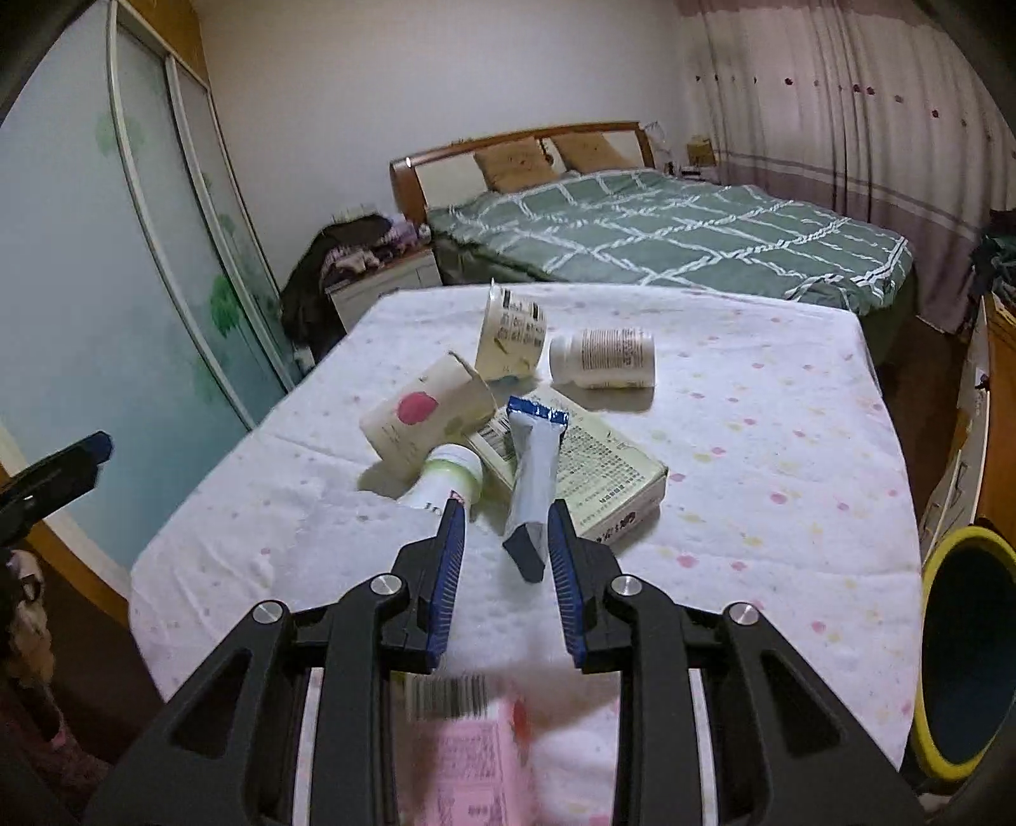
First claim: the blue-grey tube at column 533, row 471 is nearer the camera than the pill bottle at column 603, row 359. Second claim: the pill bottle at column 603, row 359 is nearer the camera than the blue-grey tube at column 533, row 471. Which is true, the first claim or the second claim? The first claim
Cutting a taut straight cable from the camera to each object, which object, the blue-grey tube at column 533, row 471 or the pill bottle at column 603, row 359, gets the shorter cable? The blue-grey tube
